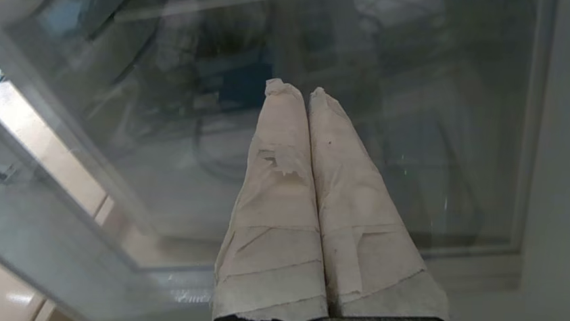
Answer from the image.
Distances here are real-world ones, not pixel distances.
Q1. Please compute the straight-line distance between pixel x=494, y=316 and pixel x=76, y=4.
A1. Around 363 mm, point to point.

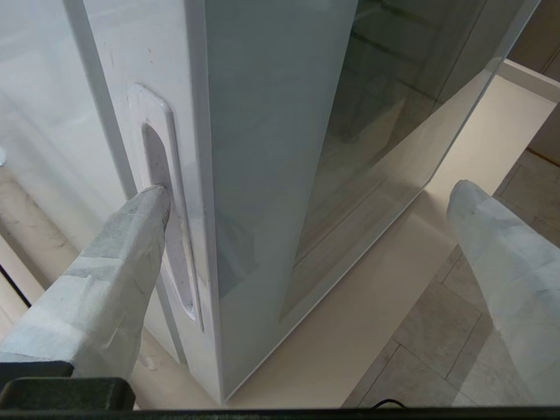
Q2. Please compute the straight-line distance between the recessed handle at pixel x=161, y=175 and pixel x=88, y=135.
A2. Around 51 mm, point to point.

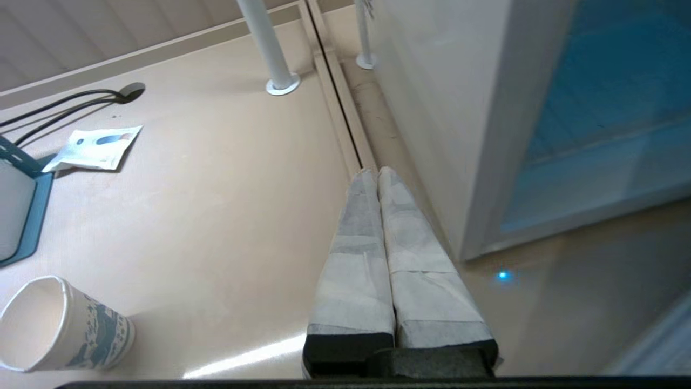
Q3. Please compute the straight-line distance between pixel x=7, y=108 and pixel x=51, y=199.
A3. Around 323 mm, point to point.

